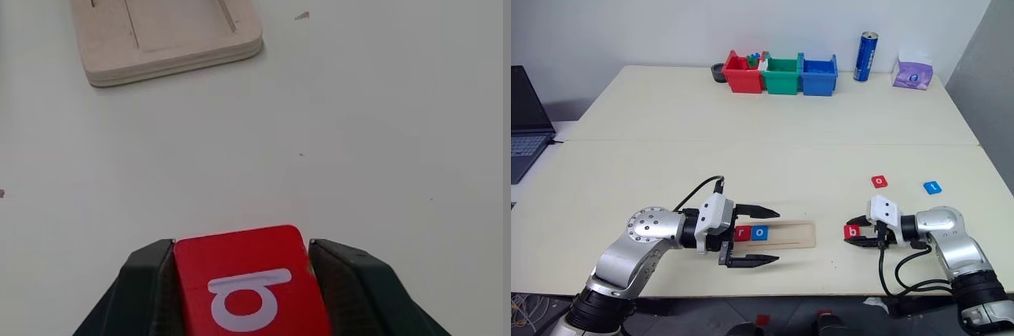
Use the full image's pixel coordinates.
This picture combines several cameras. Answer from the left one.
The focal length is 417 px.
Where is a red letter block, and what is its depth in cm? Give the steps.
Position in the image: (250, 298)
Edges: (183, 310), (319, 290)
Span in the image = sqrt((319 - 183)^2 + (310 - 290)^2) = 137 px
Real span: about 3.0 cm
Distance = focal length * real span / span in the image = 417 * 3.0 / 137 = 9.1 cm
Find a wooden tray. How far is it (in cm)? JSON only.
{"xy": [161, 19], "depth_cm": 14.5}
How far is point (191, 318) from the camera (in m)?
0.087
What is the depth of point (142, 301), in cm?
6.9
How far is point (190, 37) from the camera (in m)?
0.141
